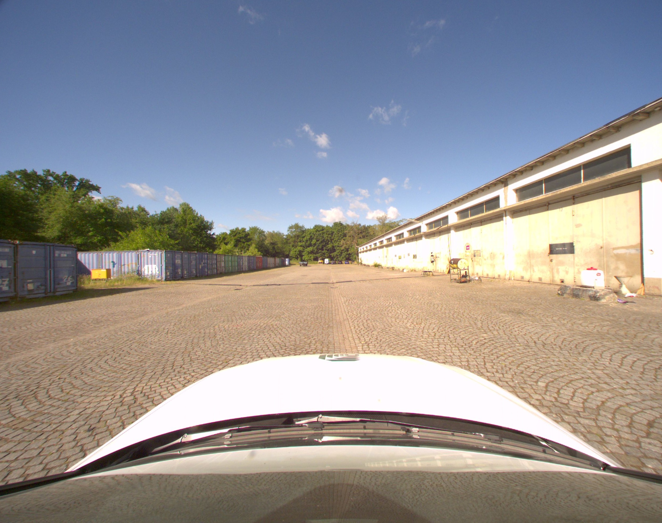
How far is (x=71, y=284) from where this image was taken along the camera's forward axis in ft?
41.8

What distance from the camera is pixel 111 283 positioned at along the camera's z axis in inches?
715

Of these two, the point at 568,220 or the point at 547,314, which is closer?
the point at 547,314

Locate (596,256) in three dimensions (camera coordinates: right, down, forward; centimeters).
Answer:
(970, -15, 922)

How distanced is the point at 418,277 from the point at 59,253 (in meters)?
20.1

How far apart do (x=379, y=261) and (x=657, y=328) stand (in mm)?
44138

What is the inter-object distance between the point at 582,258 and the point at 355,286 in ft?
32.5

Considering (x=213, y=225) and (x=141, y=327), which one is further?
(x=213, y=225)

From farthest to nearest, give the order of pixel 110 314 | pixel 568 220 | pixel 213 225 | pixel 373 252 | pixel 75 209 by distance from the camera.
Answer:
pixel 213 225
pixel 373 252
pixel 75 209
pixel 568 220
pixel 110 314

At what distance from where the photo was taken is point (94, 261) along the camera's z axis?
20.1 m

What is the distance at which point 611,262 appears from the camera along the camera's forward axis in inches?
343

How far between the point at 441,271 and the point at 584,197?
12.9 metres

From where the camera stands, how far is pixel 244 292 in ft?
42.8

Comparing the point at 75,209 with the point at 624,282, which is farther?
the point at 75,209

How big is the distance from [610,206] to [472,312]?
7264 millimetres

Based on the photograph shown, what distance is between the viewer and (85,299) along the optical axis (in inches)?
442

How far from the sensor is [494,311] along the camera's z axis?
6268mm

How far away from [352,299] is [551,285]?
27.3 feet

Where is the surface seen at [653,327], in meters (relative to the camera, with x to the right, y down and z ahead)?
(5.75, 1.21, 4.49)

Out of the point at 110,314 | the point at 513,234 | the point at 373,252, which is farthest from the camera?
the point at 373,252

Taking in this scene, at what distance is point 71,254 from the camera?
41.8ft

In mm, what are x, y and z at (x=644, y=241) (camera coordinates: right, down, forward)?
(9571, -560, 7681)

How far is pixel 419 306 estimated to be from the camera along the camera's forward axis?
7.55 meters
